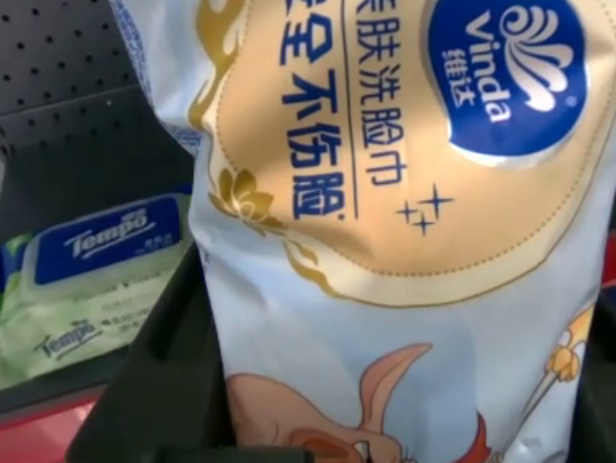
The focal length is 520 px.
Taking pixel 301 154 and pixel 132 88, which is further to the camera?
pixel 132 88

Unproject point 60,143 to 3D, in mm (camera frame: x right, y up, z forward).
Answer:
(-248, 88, 539)

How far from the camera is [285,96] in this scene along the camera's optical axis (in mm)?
73

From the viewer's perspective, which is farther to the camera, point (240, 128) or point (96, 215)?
point (96, 215)

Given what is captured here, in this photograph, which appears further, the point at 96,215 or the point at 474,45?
the point at 96,215

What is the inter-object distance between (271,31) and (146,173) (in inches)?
17.59

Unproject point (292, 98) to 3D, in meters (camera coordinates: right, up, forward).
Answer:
(-0.002, 0.018, 0.073)

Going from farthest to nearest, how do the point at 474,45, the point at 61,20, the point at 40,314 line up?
the point at 61,20
the point at 40,314
the point at 474,45

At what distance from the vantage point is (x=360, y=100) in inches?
2.87

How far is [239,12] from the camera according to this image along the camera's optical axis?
70 mm

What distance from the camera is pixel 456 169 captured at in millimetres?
74

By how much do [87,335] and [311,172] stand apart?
31.1cm

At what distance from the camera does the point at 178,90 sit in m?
0.078

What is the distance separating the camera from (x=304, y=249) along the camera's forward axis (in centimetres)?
7.9

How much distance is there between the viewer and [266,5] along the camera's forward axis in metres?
0.069

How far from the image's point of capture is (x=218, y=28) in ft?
0.235

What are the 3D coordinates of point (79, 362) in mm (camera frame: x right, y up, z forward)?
(-150, -86, 355)

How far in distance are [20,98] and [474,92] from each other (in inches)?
21.10

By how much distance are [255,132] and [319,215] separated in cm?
1.5

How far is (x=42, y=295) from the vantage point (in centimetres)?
32.7

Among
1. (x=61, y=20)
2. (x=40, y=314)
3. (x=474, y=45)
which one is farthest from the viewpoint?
(x=61, y=20)

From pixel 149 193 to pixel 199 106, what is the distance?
418mm
